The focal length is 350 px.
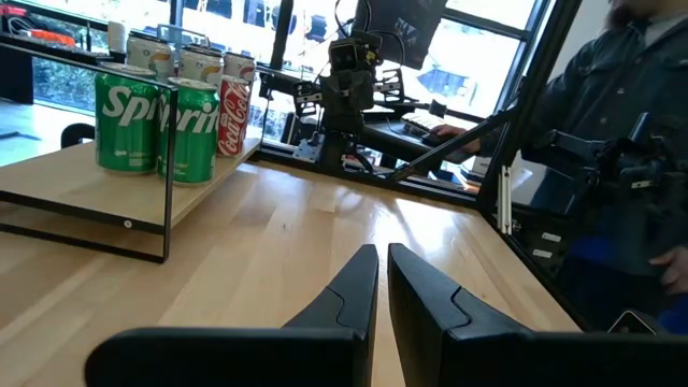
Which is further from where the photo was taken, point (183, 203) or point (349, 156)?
point (349, 156)

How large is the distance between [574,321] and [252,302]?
16.45 inches

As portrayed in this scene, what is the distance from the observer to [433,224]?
64.7 centimetres

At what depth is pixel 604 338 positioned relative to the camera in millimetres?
34

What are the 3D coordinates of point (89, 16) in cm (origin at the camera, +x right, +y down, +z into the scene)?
(-218.0, -153.1, 291.6)

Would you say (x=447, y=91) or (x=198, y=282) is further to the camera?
(x=447, y=91)

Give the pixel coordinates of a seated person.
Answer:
(604, 81)

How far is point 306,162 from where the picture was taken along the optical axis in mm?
754

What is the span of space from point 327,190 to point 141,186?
0.34 meters

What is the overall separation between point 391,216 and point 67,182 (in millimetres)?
465

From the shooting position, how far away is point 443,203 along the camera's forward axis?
0.77 meters

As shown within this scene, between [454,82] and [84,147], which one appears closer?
[84,147]

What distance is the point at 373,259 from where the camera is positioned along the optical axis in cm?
9.3

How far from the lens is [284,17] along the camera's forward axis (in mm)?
1226

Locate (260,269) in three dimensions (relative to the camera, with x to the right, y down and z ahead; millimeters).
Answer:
(-97, 81, 391)

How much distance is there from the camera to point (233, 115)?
0.54m

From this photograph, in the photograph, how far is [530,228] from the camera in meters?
0.81

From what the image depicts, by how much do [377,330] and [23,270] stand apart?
1.069ft
